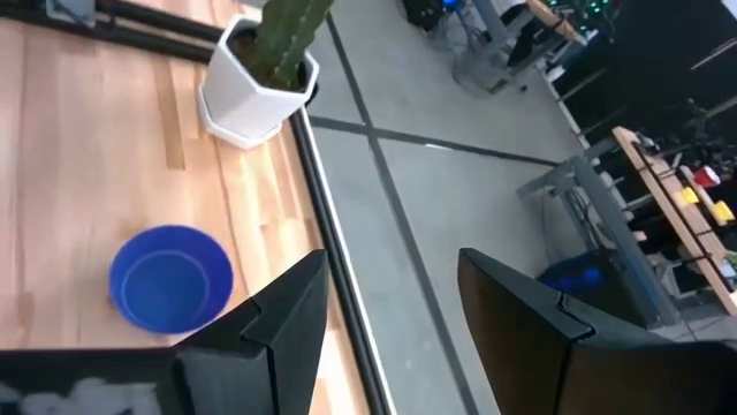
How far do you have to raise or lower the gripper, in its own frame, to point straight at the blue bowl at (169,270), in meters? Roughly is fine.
0.17 m down
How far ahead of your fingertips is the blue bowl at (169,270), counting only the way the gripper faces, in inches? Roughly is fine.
roughly 11 in
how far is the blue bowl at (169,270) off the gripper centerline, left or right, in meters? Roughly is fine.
0.24 m to the left
